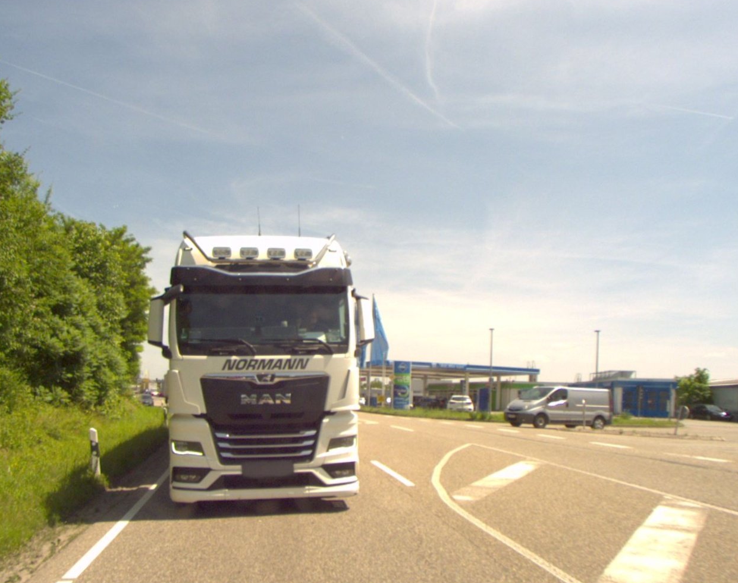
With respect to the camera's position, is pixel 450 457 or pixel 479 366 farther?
pixel 479 366

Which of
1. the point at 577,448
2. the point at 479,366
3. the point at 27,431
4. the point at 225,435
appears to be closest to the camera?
the point at 225,435

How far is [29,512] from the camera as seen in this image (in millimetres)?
6267

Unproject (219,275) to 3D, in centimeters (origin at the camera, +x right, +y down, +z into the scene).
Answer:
(-187, -21, 662)

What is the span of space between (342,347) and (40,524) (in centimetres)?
479

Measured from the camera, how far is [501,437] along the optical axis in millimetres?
17240

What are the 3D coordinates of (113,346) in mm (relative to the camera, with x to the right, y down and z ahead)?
(-11546, 2325, 22879)

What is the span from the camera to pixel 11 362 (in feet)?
49.4

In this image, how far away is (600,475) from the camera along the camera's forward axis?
31.7 ft

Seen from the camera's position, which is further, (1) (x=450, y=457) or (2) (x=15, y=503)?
(1) (x=450, y=457)

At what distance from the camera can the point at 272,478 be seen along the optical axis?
622 centimetres

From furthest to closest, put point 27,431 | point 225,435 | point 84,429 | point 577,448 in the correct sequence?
point 84,429 → point 577,448 → point 27,431 → point 225,435

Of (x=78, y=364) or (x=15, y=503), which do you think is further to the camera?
(x=78, y=364)

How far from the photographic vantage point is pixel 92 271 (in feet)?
73.3

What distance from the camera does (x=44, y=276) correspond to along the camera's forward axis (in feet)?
56.5

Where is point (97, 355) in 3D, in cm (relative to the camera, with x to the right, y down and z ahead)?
(-1062, 235, 1964)

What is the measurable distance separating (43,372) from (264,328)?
14.5 m

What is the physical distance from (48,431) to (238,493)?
34.4 ft

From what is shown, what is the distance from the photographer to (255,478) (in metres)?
6.13

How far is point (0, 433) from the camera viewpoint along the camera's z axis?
10.8m

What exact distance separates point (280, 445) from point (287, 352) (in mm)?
1334

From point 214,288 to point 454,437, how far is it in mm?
12303

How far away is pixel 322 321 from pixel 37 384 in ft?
44.2
